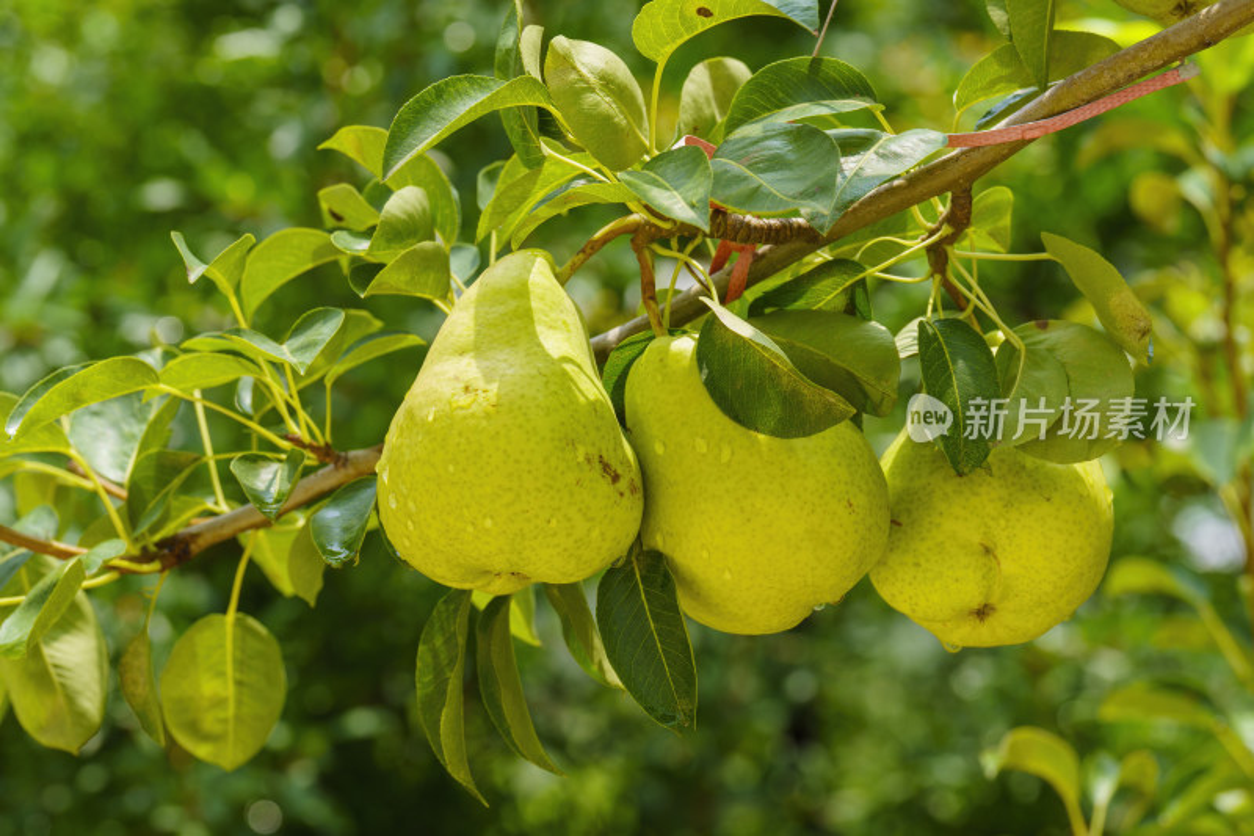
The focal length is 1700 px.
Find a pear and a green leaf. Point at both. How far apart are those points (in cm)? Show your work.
Pear: at (510, 443), depth ≈ 47.4 cm
Green leaf: at (445, 684), depth ≈ 55.4 cm
Offset in the image plane ≈ 8.4 cm
Depth offset = 55.4 - 47.4 = 8.0 cm
Straight-line distance = √(offset in the image plane² + depth offset²) = √(8.4² + 8.0²) = 11.6 cm
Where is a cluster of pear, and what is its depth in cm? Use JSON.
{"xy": [710, 490], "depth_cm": 50.1}
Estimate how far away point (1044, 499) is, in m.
0.548
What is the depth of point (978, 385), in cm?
51.7
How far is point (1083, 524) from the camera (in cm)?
55.0
